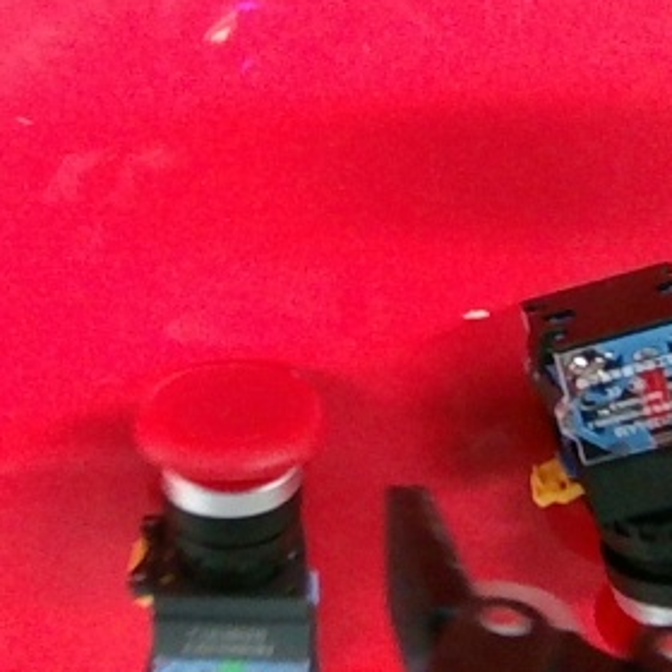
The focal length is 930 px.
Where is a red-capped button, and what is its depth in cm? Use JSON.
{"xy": [226, 426], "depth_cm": 19.1}
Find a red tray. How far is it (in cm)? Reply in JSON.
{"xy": [308, 10], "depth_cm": 17.9}
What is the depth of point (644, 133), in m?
0.183
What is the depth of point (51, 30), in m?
0.182
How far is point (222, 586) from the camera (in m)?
0.188
